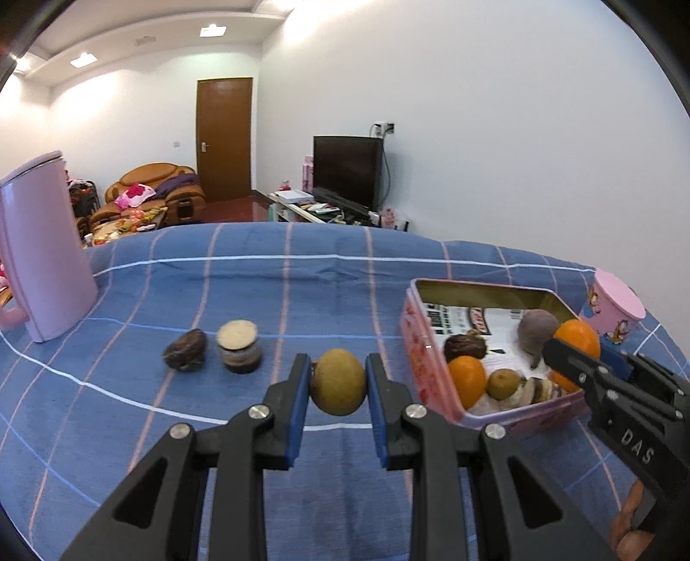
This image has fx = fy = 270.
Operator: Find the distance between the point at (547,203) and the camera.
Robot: roughly 75.4 centimetres
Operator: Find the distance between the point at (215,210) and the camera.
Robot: roughly 334.6 centimetres
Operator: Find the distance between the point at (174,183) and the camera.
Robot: roughly 265.0 centimetres
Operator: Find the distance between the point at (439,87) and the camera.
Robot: roughly 97.4 centimetres
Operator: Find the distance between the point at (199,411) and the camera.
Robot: roughly 15.8 centimetres
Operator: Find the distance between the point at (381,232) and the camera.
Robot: roughly 29.9 centimetres
